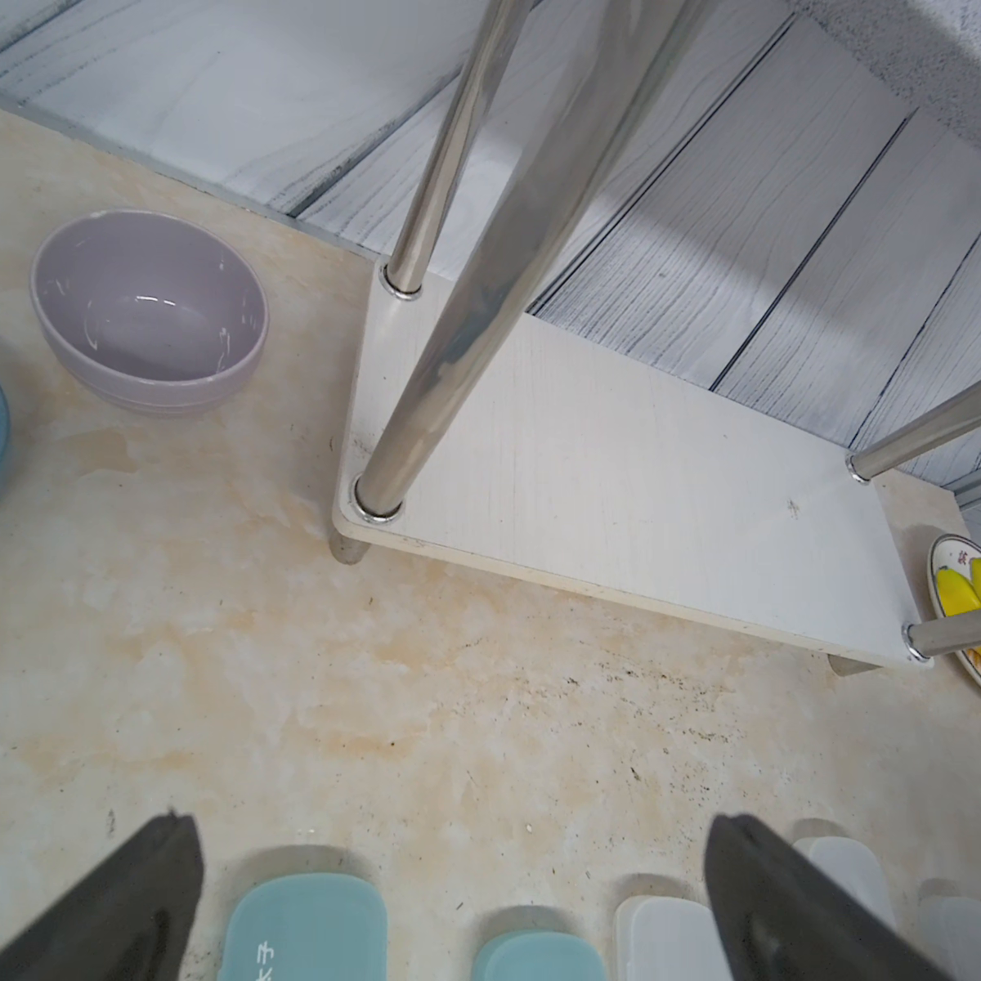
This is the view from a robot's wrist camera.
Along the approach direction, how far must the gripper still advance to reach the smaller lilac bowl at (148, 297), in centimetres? 28.9 centimetres.
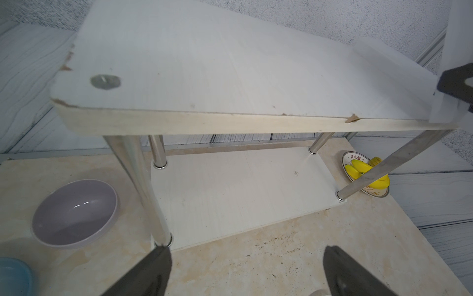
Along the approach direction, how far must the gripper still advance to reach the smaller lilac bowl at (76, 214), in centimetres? 17.1 centimetres.
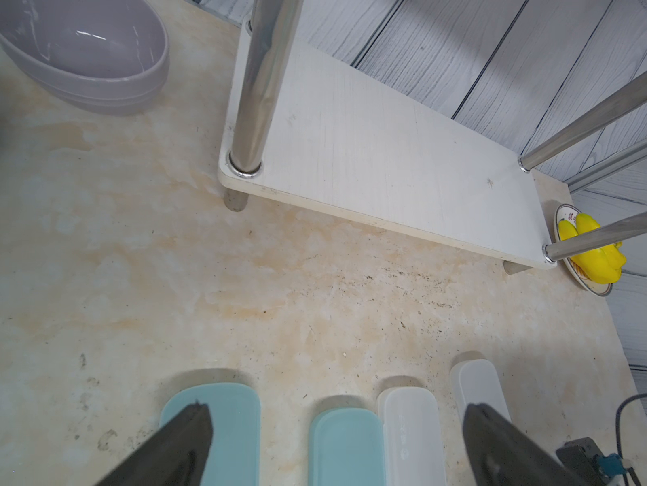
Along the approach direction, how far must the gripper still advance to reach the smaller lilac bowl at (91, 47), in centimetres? 24.1 centimetres.
